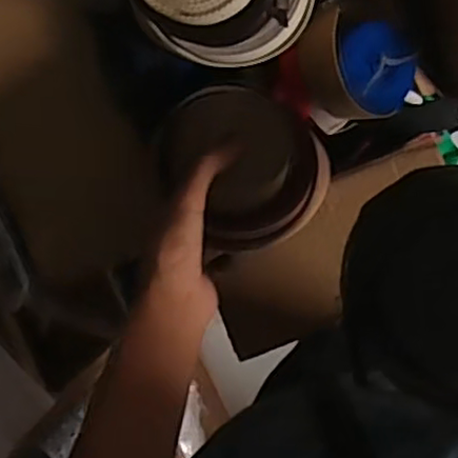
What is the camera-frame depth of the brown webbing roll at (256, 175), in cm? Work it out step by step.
Edge pixels: (160, 168), (330, 168)
Real size across the view ≈ 13.0 cm
Size in the image = 330 - 160 = 170 px
Focal length ≈ 690 px
Depth = focal length × real size / size in the image = 690 × 13.0 / 170 = 52.8 cm
